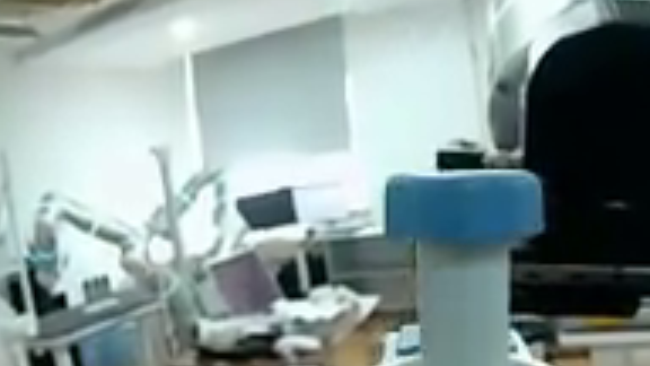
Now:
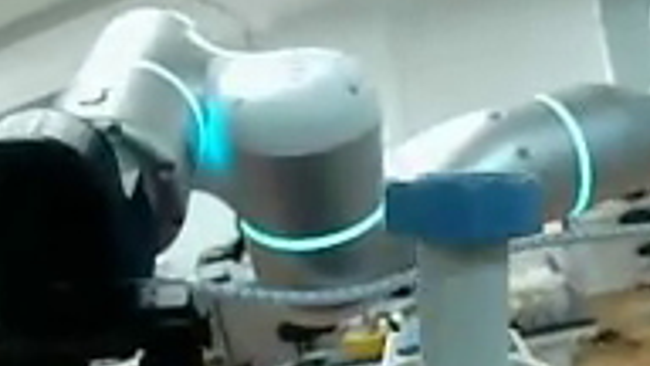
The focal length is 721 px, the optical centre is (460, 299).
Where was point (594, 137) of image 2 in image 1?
out of view
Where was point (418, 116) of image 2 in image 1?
hidden
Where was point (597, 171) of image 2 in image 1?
out of view
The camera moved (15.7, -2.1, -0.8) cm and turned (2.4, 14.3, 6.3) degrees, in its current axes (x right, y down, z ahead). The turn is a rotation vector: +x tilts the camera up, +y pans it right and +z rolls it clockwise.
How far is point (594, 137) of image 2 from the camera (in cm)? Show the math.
Same point in image 1: out of view, so can't triangulate
Estimated depth ≈ 52.3 cm
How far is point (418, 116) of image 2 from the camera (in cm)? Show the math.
Same point in image 1: hidden, so can't triangulate
Estimated depth ≈ 517.6 cm
